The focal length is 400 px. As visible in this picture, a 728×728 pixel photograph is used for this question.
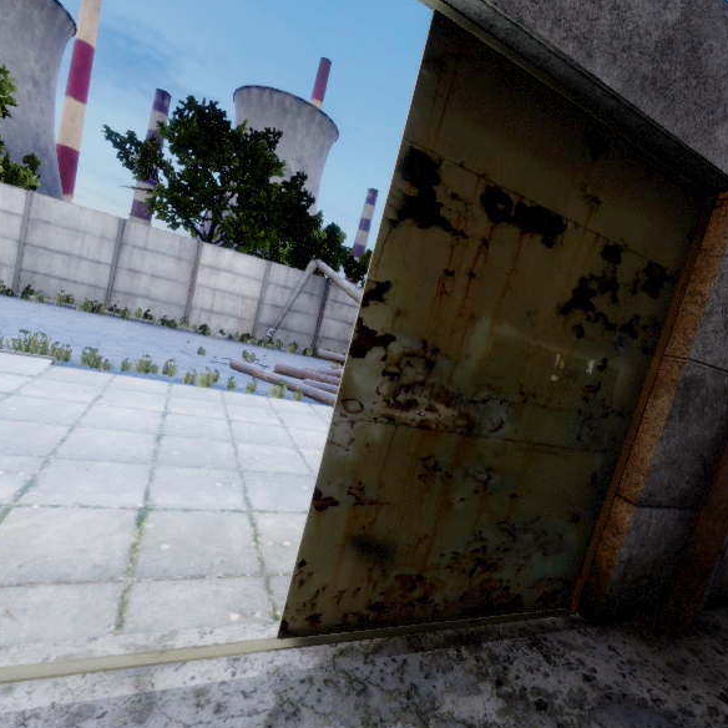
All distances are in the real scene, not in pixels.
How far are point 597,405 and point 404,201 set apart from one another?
2.38m

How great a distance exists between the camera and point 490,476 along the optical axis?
302cm

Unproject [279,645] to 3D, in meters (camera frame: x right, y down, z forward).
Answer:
(-0.54, 1.80, 2.54)

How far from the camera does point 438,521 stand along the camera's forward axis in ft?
9.54

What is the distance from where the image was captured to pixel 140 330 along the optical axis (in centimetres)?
1367

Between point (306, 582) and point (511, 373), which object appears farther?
point (511, 373)

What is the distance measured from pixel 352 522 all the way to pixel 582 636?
8.14 feet

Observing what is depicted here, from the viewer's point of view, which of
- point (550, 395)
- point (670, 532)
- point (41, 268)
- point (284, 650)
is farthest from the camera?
point (41, 268)

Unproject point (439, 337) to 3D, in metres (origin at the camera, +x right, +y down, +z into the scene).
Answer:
(0.49, -0.17, 2.60)

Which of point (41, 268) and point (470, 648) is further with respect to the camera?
point (41, 268)

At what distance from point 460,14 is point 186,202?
20117 millimetres

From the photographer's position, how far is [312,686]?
234 centimetres

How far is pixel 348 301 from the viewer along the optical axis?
1963 centimetres

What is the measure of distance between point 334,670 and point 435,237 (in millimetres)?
2761

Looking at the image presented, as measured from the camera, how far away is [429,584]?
3.00m

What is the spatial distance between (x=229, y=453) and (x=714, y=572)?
18.2 feet

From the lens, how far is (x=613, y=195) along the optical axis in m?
2.93

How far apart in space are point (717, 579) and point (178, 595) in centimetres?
543

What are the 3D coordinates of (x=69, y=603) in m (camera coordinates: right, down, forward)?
(-1.92, 1.56, 2.60)

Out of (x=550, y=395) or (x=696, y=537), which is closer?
(x=550, y=395)

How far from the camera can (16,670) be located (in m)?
2.01

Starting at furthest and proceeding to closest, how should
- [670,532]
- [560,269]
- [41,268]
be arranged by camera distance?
1. [41,268]
2. [670,532]
3. [560,269]

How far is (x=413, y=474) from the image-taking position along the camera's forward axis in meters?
2.74
